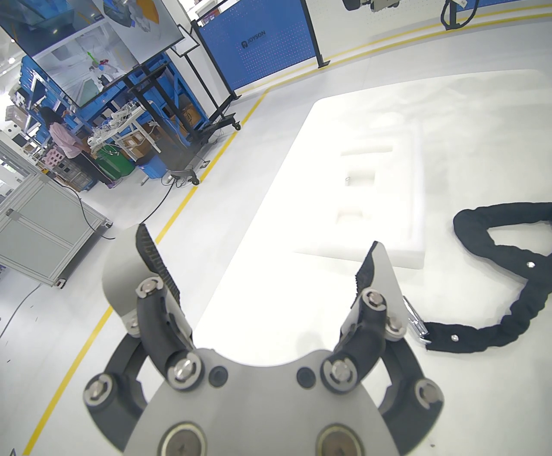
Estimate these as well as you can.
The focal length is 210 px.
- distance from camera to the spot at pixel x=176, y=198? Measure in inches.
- 87.0 inches
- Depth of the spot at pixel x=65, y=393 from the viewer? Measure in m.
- 1.212 metres
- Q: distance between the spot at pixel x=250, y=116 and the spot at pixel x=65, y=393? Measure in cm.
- 318.0 centimetres
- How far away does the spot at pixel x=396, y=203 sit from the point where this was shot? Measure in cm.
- 31.5 centimetres
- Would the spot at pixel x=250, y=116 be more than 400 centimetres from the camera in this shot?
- no
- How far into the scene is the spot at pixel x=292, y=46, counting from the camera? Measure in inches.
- 101.6 inches
